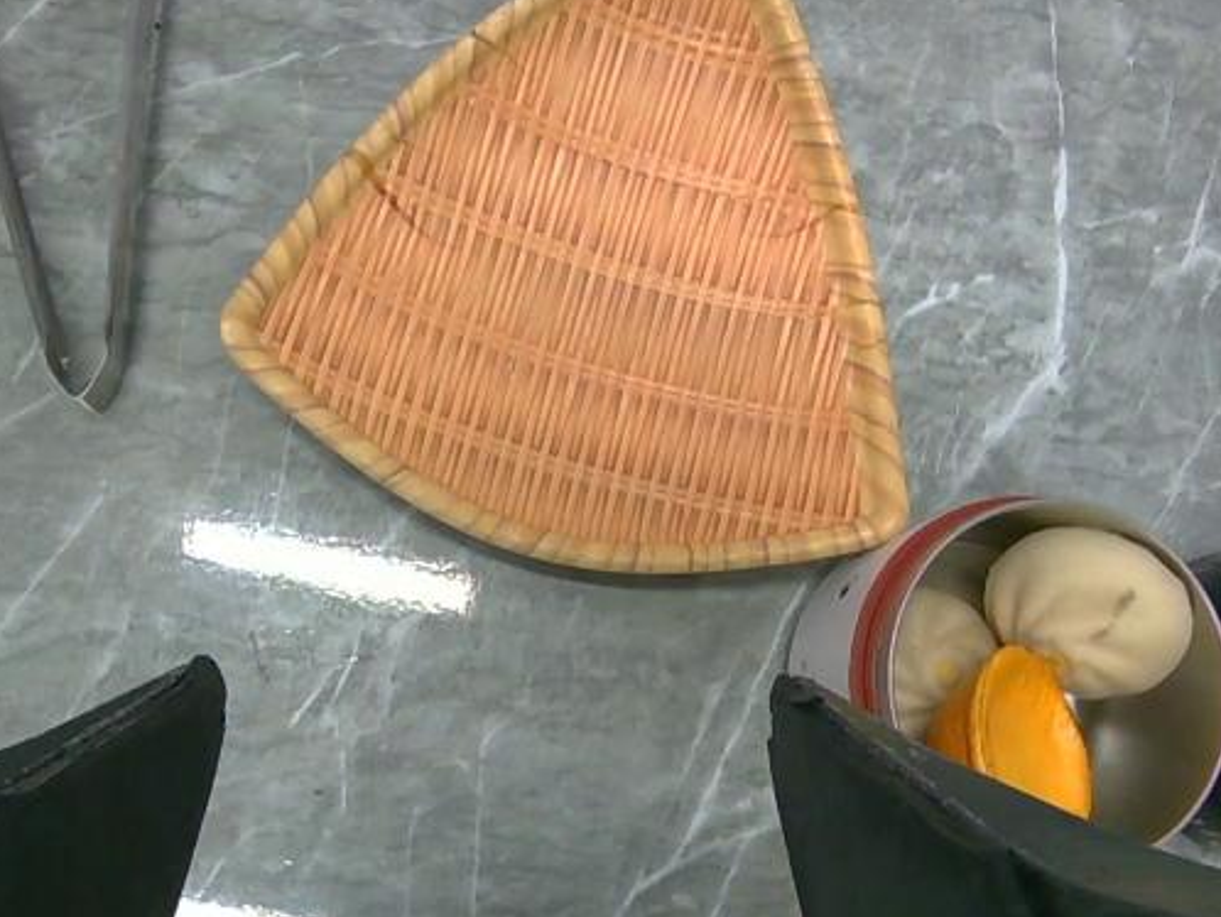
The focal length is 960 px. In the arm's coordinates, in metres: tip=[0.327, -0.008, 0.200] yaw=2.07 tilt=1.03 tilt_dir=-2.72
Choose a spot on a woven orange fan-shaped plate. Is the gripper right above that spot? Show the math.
Woven orange fan-shaped plate: pixel (570, 302)
Where the gripper would land: (445, 707)
Gap right in the image: about 0.040 m
Gap up in the image: about 0.144 m
Image right, in the arm's axes = (cos(yaw), sin(yaw)) = (cos(2.07), sin(2.07)) = (-0.479, 0.878)
Image up, in the arm's axes = (-sin(yaw), cos(yaw)) = (-0.878, -0.479)
Move = gap right * image right + gap up * image up = 0.040 * (-0.479, 0.878) + 0.144 * (-0.878, -0.479) = (-0.146, -0.034) m
New position = tip + move = (0.327, -0.008) + (-0.146, -0.034) = (0.181, -0.042) m
Distance to move = sqrt((-0.146)^2 + (-0.034)^2) = 0.150 m
Lined up (within 0.02 m)? 0.150 >= 0.02, so no
